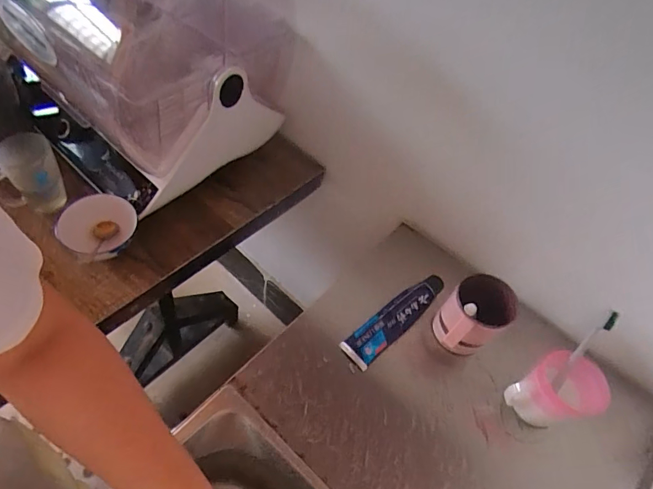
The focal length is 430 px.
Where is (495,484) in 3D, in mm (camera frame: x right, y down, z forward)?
(215, 312, 574)

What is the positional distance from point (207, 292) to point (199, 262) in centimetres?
64.3

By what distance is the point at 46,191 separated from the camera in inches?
26.63

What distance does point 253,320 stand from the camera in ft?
4.895

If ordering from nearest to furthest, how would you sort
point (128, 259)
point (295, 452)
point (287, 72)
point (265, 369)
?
point (295, 452) < point (265, 369) < point (128, 259) < point (287, 72)

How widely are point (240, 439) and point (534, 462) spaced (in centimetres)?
39.4

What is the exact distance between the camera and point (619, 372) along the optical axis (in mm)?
730

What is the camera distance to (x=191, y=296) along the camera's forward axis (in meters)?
1.254

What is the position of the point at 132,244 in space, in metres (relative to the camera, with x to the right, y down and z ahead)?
(-0.322, 0.001, 0.678)

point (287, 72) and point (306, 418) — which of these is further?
point (287, 72)

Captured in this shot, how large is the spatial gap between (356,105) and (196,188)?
14.65 inches

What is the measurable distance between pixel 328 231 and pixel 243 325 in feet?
1.766

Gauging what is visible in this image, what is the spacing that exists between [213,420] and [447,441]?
0.314 m

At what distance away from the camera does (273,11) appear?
0.776 metres

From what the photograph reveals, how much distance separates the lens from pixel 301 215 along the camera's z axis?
1.143 metres

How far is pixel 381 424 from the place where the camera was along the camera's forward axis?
0.574m

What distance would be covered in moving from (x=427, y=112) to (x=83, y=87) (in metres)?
0.649

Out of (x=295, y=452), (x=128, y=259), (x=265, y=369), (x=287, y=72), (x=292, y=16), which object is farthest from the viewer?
(x=287, y=72)

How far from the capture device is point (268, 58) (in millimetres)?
835

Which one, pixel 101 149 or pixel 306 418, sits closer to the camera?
pixel 306 418

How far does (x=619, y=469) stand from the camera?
619 mm

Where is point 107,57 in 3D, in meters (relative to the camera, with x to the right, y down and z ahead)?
(-0.340, -0.289, 0.638)

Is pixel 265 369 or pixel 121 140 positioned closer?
pixel 265 369
